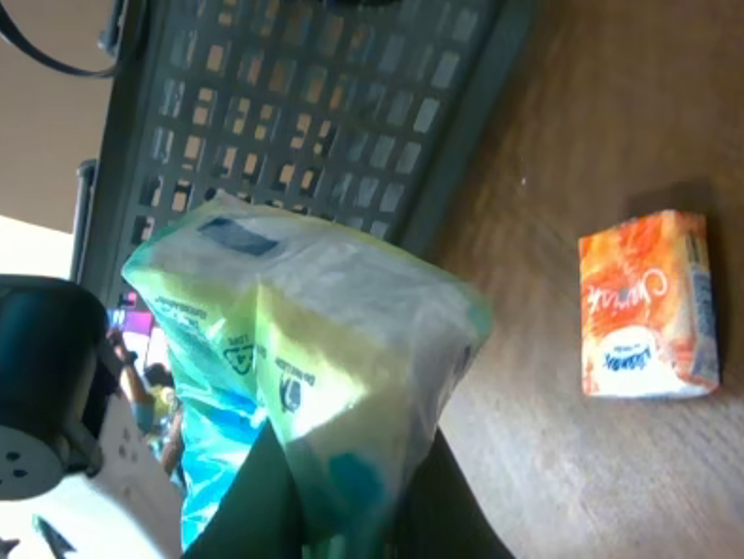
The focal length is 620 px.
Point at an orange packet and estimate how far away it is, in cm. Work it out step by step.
Pixel: (650, 352)
Opposite edges: (647, 218), (650, 395)
Span in the image = √((650 − 647)² + (395 − 218)²) = 177 px
Physical span ≈ 7.4 cm
Distance from the camera = focal length × physical span / span in the image = 620 × 7.4 / 177 = 25.9 cm
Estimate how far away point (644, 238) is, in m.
0.26
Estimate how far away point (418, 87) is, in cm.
45.3
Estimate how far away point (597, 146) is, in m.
0.34
